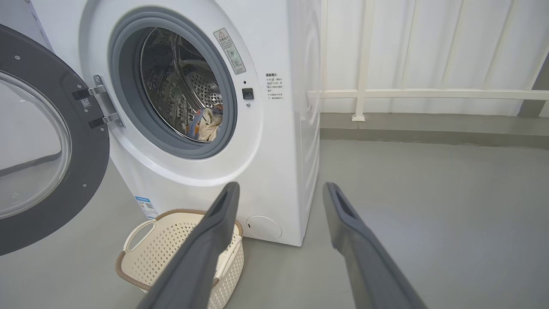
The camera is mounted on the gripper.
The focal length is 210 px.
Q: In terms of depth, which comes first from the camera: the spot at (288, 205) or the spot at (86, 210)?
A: spot at (288, 205)
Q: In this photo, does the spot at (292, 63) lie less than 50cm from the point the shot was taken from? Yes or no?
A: yes
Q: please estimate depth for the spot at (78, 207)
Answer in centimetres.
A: 49.4
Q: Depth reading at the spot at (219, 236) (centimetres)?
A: 7.4
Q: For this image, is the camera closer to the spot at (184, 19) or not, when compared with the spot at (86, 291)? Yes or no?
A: yes
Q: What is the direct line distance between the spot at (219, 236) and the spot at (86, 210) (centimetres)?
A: 115.2
